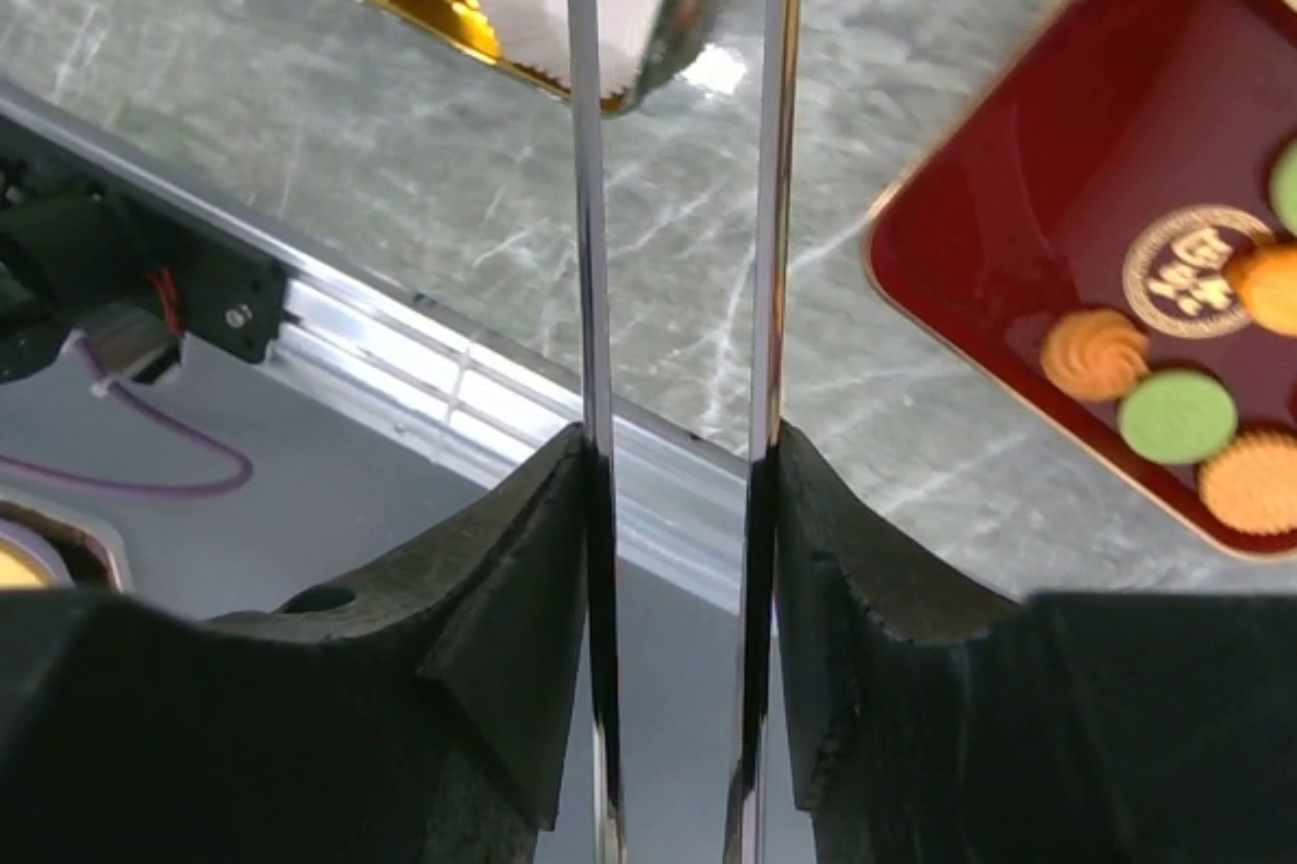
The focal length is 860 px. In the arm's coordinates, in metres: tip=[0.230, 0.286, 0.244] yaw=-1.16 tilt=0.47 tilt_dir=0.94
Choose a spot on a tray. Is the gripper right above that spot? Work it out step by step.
Tray: at (1023, 146)
Spot straight below the gripper: (845, 131)
Offset right in the image ≈ 0.069 m
Offset up in the image ≈ -0.002 m
Image right, in the arm's axes = (cos(yaw), sin(yaw)) = (cos(-1.16), sin(-1.16)) = (0.399, -0.917)
Image up, in the arm's axes = (-sin(yaw), cos(yaw)) = (0.917, 0.399)
Move = offset right × image right + offset up × image up = 0.069 × (0.399, -0.917) + (-0.002) × (0.917, 0.399) = (0.026, -0.064) m
New position = tip + move = (0.230, 0.286) + (0.026, -0.064) = (0.256, 0.222) m
Length of the move = √(0.026² + (-0.064)²) = 0.069 m
Lined up (within 0.02 m)? 0.069 ≥ 0.02, so no
